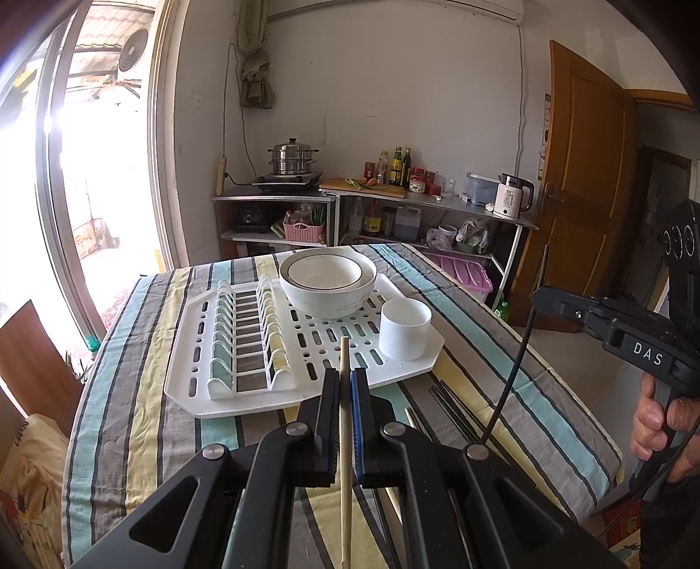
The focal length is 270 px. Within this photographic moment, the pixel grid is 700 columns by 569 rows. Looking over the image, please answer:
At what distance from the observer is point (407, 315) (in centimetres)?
37.7

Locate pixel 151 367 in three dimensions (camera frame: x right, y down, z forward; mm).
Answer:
(-293, 91, 318)

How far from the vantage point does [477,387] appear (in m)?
0.337

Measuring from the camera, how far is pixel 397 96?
1.302 m

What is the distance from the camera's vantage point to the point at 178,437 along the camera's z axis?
0.240 meters

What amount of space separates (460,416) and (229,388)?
28.8cm

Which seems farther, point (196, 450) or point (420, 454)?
point (196, 450)

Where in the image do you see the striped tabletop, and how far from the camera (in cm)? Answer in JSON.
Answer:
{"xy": [131, 394], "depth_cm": 27.2}

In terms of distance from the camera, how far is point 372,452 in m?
0.071

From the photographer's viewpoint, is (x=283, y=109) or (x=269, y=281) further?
(x=283, y=109)

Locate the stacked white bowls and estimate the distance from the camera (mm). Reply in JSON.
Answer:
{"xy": [328, 280], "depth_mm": 457}

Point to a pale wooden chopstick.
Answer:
(346, 438)

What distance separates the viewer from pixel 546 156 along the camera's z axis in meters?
1.010

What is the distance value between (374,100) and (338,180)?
633mm

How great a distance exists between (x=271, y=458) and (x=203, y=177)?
159.0 centimetres

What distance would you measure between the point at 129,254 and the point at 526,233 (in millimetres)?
2889

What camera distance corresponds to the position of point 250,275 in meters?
0.552

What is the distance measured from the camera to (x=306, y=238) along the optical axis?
145.3 cm

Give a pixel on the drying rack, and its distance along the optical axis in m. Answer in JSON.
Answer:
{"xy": [193, 385], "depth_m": 0.295}

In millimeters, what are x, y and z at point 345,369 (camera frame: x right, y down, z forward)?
(-1, 31, 129)

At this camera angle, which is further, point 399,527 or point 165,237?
point 165,237
